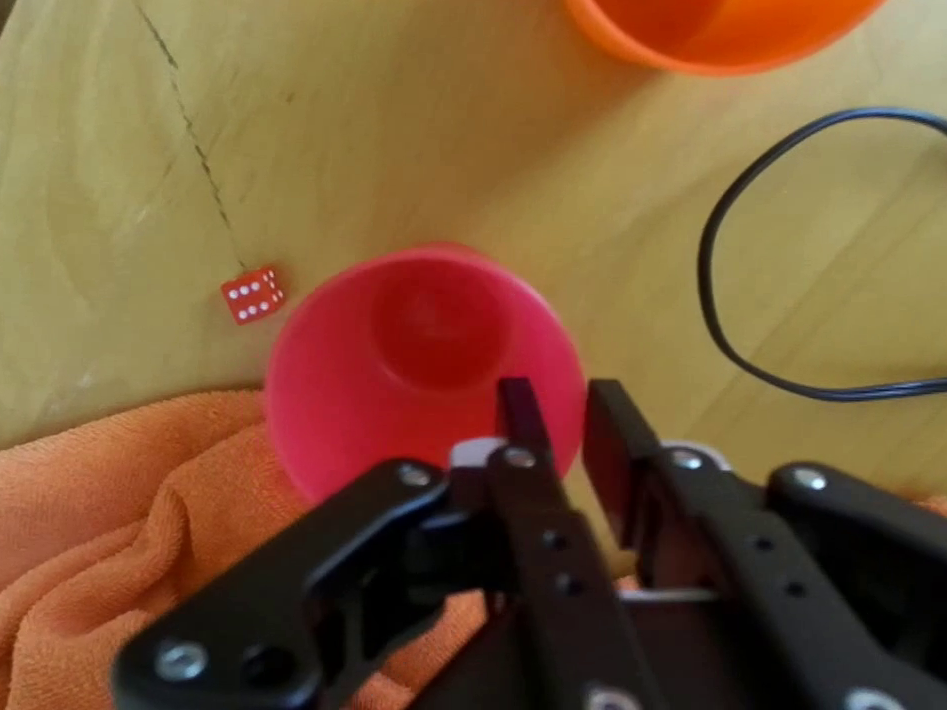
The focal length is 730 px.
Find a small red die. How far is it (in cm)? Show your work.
Location: (255, 295)
Opposite edges: (228, 307), (279, 284)
Size in pixels = √((279 - 228)² + (307 - 284)²) = 56 px
Actual size ≈ 1.8 cm
Distance from the camera = focal length × actual size / size in pixels = 730 × 1.8 / 56 = 23.5 cm
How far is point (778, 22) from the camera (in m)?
0.178
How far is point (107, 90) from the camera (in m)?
0.243
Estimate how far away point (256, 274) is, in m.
0.244
